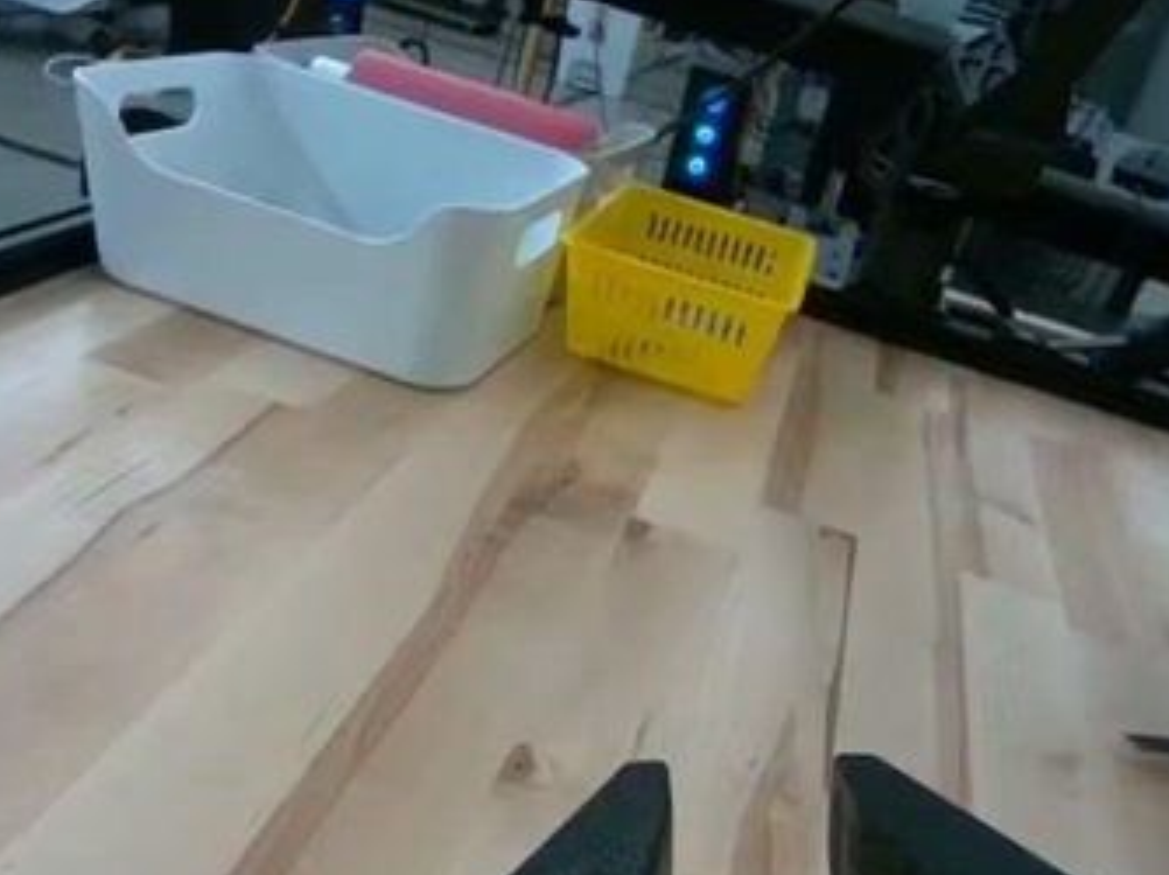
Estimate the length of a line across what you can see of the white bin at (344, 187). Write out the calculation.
True span ≈ 20.1 cm
Edges: (86, 138), (549, 288)
Apparent span = √((549 − 86)² + (288 − 138)²) = 487 px
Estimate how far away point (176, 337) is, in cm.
46.6
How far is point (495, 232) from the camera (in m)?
0.451
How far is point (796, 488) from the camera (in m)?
0.494
